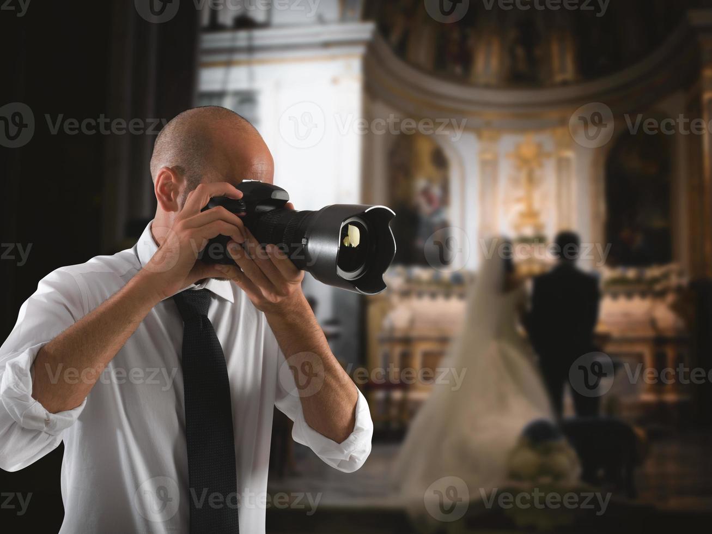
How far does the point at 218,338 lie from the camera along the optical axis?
1.17 meters

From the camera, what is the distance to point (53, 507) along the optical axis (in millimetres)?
3168

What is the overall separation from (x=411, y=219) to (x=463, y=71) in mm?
1187

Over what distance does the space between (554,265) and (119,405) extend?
3418mm

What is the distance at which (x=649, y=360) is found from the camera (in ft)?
12.6

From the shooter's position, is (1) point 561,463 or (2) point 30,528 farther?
(1) point 561,463

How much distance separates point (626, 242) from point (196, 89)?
9.98 feet

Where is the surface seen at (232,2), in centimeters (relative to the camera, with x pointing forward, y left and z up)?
(415, 86, 184)

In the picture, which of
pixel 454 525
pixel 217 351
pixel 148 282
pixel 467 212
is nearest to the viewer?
pixel 148 282

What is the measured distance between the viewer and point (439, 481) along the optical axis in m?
3.67

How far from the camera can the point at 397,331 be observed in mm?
4025

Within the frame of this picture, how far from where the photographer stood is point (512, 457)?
3.72m

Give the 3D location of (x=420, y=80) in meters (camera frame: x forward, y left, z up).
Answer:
(4.41, -0.47, 1.37)

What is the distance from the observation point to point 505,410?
3762 mm

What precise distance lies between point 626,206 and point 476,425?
181 cm

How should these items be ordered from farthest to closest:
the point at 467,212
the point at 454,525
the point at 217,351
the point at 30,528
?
the point at 467,212 > the point at 454,525 > the point at 30,528 > the point at 217,351

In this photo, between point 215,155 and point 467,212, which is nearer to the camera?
point 215,155

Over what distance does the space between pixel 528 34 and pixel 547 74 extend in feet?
1.10

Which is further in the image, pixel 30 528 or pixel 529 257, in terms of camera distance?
pixel 529 257

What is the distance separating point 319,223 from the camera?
91cm

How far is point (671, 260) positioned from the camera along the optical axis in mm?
3936

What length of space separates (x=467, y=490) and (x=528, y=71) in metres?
2.93

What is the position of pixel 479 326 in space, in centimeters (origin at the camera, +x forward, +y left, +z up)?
(392, -80, -39)
